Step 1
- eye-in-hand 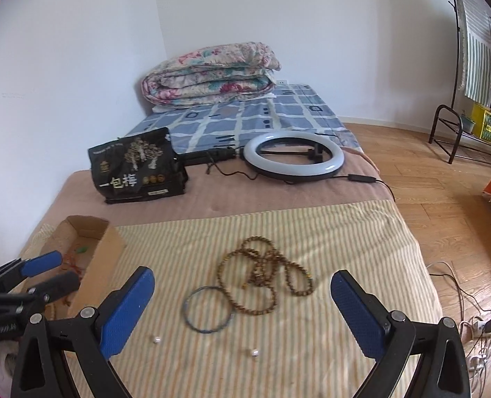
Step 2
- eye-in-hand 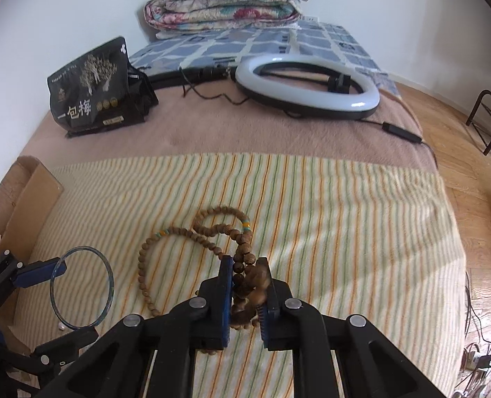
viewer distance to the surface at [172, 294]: 15 cm.
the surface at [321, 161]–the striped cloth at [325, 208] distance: 6 cm.
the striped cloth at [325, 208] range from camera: 19 cm.
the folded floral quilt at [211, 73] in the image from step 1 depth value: 96 cm.
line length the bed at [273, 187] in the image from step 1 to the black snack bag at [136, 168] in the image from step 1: 31 cm.
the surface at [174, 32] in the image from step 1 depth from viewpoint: 114 cm.
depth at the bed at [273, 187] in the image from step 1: 45 cm.
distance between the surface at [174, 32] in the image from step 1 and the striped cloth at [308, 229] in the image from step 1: 162 cm.
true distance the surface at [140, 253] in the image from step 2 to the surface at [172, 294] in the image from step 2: 5 cm.
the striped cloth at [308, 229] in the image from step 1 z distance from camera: 35 cm.
